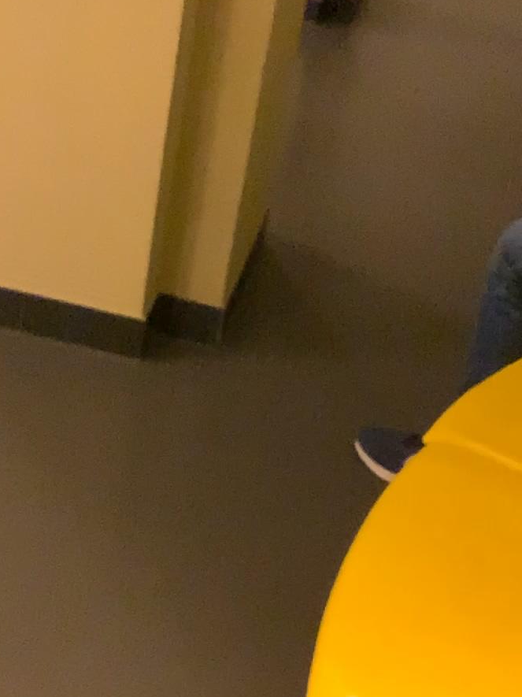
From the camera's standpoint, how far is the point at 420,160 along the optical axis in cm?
376

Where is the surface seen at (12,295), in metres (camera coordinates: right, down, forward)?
(-0.51, -0.11, 2.56)

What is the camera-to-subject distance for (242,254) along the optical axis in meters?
2.69

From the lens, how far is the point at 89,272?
8.21ft

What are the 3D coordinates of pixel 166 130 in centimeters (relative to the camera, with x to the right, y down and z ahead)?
(-18, -41, 235)

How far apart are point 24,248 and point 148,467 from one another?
0.54 metres

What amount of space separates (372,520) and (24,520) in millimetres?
832

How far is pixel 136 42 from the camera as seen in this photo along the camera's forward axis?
2.24m

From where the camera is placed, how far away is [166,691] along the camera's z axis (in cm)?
183

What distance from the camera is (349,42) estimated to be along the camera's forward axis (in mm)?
4598

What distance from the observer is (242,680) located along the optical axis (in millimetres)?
1880

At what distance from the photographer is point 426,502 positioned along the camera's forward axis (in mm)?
1485

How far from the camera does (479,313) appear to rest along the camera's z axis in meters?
2.11

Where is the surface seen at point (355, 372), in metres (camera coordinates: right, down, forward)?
(0.20, 0.05, 2.67)
